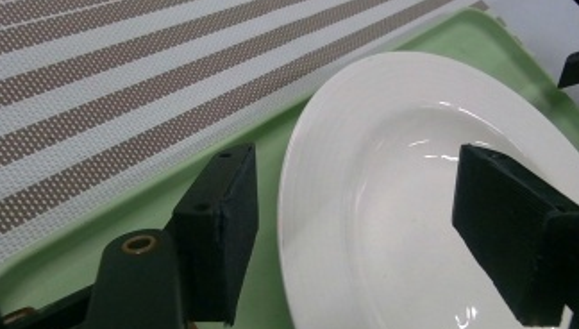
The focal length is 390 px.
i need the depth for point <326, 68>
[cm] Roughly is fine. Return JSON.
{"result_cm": 23}
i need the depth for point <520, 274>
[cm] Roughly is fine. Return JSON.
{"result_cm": 8}
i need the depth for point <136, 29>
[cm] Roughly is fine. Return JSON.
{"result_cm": 20}
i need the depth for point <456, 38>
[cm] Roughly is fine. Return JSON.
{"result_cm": 29}
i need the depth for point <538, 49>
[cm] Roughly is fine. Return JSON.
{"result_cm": 35}
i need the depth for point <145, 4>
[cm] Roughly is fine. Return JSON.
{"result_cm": 21}
